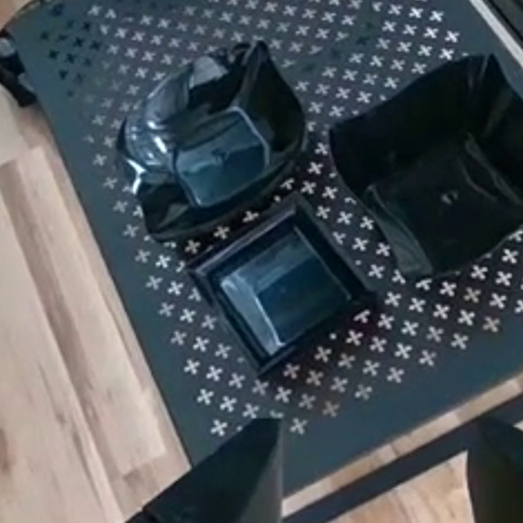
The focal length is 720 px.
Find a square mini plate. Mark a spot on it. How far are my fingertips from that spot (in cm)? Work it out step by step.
Where the fingertips would meet: pixel (387, 445), depth ≈ 10.9 cm
Square mini plate: pixel (281, 283), depth ≈ 32.8 cm
Forward = object depth - fingertip depth = 32.8 - 10.9 = 21.9 cm
Right of the fingertips ≈ -2.7 cm
Down from the fingertips ≈ -3.6 cm
Straight-line distance = √(forward² + right² + down²) = √(21.9² + (-2.7)² + (-3.6)²) = 22.4 cm
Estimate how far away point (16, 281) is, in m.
0.541
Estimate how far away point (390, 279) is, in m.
0.332
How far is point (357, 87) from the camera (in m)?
0.370
